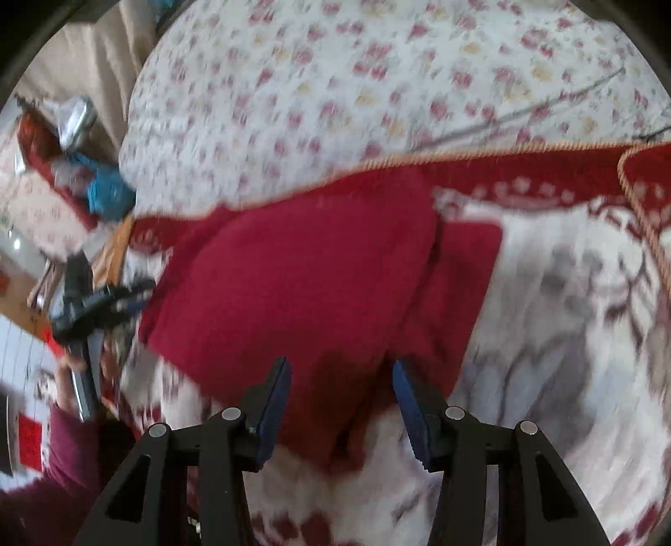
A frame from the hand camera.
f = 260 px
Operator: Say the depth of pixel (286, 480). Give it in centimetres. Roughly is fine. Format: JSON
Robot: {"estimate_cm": 16}
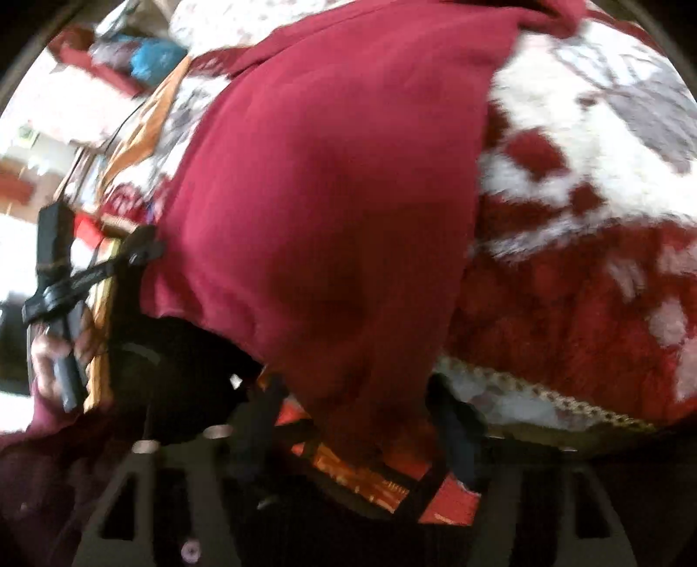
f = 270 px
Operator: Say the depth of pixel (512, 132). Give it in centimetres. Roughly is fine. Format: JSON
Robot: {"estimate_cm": 7}
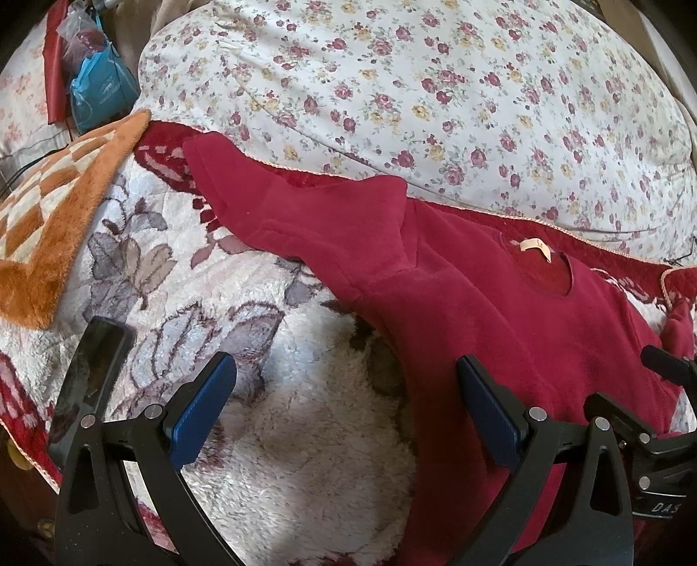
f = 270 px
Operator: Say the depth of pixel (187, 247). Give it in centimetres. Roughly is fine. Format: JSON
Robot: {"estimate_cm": 26}
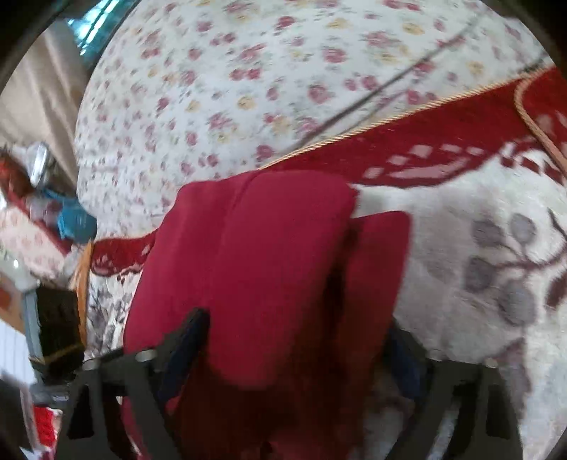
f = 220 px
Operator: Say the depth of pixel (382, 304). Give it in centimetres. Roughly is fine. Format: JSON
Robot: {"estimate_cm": 9}
